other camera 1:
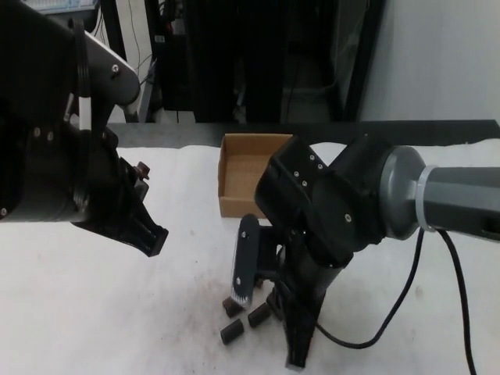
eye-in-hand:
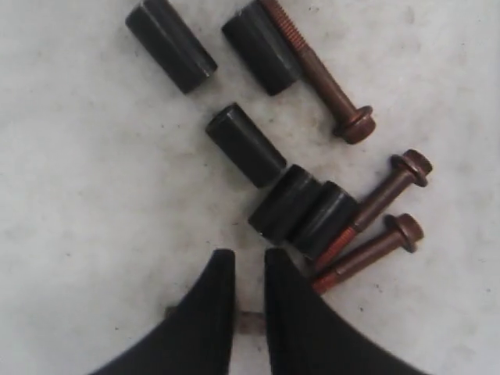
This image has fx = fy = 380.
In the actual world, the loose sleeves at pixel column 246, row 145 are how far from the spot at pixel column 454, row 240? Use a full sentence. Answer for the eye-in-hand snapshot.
The loose sleeves at pixel column 246, row 145 and the spot at pixel column 454, row 240 are 13.1 cm apart.
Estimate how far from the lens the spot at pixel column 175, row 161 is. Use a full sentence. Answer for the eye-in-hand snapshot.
The image puts the spot at pixel column 175, row 161 at a depth of 16.0 cm.
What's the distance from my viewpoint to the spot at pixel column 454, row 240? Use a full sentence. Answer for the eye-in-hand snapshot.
The spot at pixel column 454, row 240 has a depth from the camera of 20.5 cm.
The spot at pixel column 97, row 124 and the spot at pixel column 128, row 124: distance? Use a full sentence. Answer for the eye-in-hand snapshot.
The distance of the spot at pixel column 97, row 124 from the spot at pixel column 128, row 124 is about 1.1 cm.
